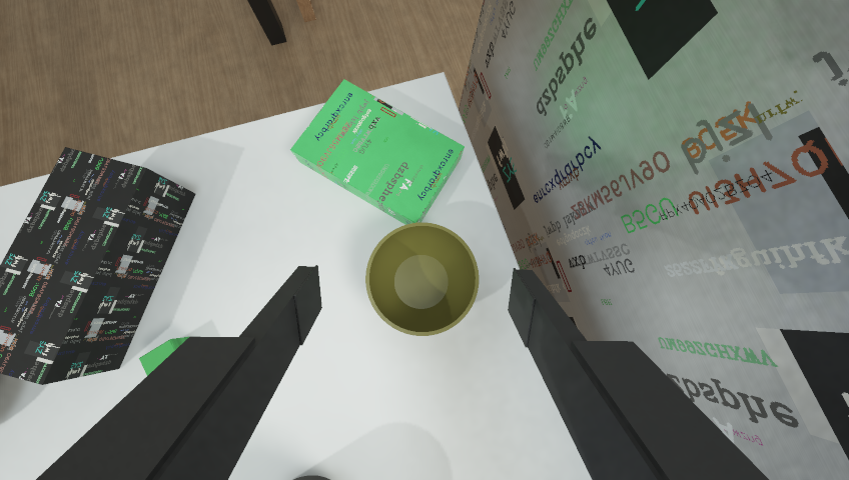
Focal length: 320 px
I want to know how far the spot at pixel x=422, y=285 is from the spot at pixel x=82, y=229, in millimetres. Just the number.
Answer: 297
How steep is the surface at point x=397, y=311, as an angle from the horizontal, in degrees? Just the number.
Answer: 61
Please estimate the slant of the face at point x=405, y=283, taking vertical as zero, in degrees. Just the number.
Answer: 90
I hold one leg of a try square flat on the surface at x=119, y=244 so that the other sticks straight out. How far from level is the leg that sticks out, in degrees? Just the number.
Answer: 0
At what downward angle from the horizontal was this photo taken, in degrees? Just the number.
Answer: 78
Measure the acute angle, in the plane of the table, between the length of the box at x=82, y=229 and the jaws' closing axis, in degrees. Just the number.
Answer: 76
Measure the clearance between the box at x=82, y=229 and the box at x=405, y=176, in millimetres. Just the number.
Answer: 115
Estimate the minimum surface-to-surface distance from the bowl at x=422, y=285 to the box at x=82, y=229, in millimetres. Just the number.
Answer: 209
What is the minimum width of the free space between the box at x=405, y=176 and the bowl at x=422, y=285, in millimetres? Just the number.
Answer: 8
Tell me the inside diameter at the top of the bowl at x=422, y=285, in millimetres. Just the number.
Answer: 95
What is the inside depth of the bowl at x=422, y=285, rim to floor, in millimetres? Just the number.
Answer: 47
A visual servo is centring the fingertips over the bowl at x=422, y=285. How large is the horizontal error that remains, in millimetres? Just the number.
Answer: 20
